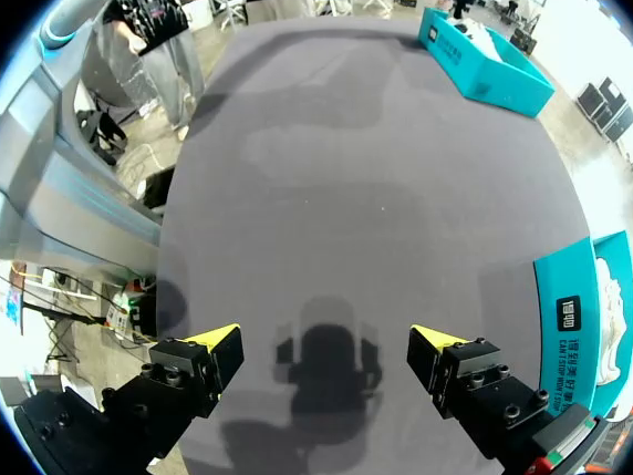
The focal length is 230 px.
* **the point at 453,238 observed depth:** 30.4 centimeters
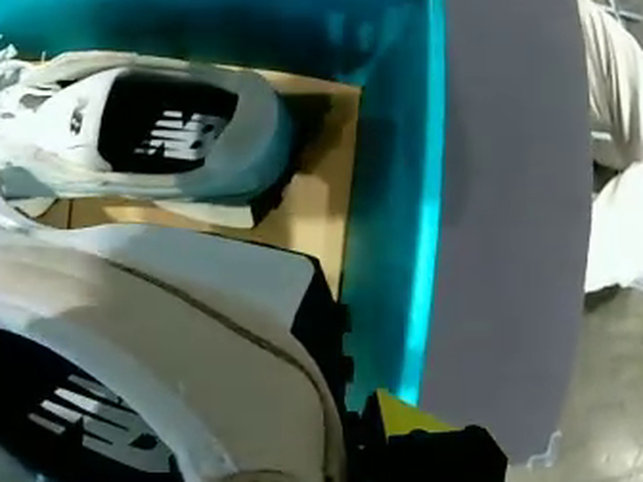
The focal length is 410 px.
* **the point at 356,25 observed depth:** 20.3 centimeters
